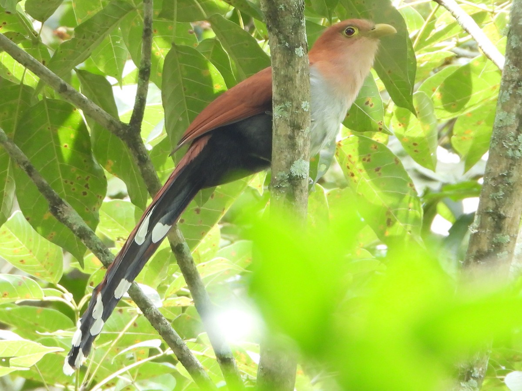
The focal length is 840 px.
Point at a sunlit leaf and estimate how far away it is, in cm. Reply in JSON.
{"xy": [59, 169], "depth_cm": 72.6}
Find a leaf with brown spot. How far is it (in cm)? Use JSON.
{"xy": [381, 189], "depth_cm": 79.4}
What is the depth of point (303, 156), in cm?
62.3
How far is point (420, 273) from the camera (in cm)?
34.9
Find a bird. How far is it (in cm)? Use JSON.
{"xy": [232, 154], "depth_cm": 79.8}
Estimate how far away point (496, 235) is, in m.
0.659
